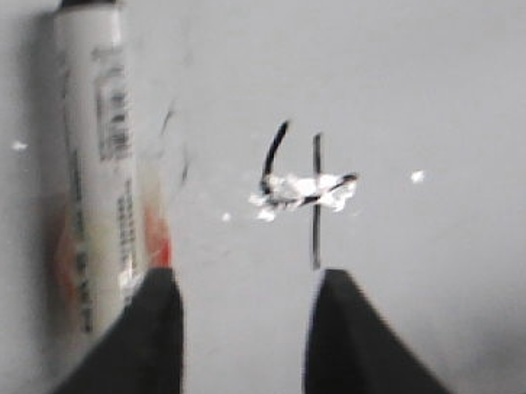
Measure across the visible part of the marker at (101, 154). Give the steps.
Actual span ~ 1.5 cm
Edge pixels: (69, 157), (134, 152)
Apparent span = sqrt((134 - 69)**2 + (157 - 152)**2) = 65 px
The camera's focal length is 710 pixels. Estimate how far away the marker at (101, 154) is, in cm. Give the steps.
Depth = focal length * actual span / apparent span = 710 * 1.5 / 65 = 16.4 cm
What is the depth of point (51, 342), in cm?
18.7
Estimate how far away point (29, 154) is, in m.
0.181
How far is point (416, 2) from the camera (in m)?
0.249
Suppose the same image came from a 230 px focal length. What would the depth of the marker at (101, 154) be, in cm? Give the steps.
Depth = focal length * actual span / apparent span = 230 * 1.5 / 65 = 5.3 cm
